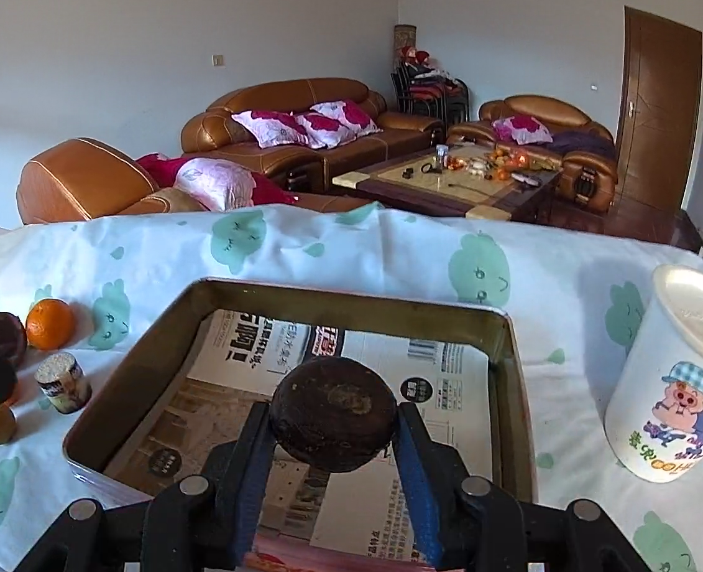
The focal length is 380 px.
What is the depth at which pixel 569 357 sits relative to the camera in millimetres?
229

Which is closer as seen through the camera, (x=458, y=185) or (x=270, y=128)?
(x=458, y=185)

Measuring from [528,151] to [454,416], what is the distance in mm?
3077

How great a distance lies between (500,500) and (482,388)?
0.514 feet

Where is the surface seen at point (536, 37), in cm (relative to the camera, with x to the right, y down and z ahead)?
(197.4, -265.3, 307.1)

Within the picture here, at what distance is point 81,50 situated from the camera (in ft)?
5.108

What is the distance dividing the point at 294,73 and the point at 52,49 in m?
2.065

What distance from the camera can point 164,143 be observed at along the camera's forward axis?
2314 millimetres

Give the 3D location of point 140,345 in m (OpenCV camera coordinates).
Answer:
(-0.116, 0.031, 0.185)

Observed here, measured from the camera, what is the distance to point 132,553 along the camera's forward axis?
0.055 meters

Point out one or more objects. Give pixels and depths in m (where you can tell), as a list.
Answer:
- round dark brown fruit (334, 422): 0.103 m
- full lidded cartoon mug (693, 378)
- low coffee table (457, 182): 1.650 m
- wooden door (662, 91)
- open pink tin (511, 384): 0.178 m
- white cloth (265, 247): 0.271 m

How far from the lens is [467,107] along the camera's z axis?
3.828 metres

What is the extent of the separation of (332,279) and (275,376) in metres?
0.074

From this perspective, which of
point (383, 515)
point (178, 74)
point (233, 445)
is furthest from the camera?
point (178, 74)

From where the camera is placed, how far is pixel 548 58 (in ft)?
10.229

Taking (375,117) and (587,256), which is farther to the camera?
(375,117)

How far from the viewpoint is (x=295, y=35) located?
284.9cm

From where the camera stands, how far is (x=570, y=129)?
299.5cm
